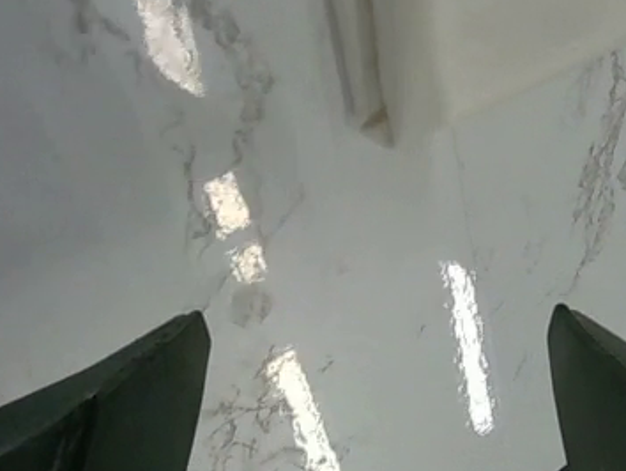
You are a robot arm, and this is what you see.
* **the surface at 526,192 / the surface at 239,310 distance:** 10.9 centimetres.
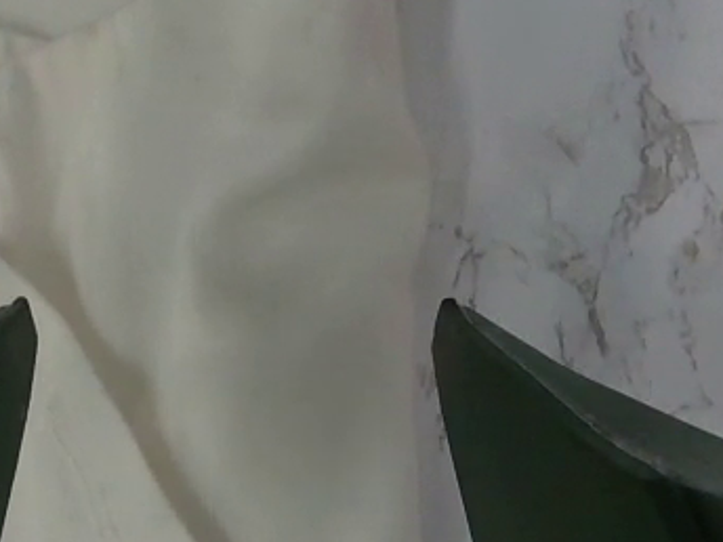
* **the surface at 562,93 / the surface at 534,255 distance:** 4.0 centimetres.
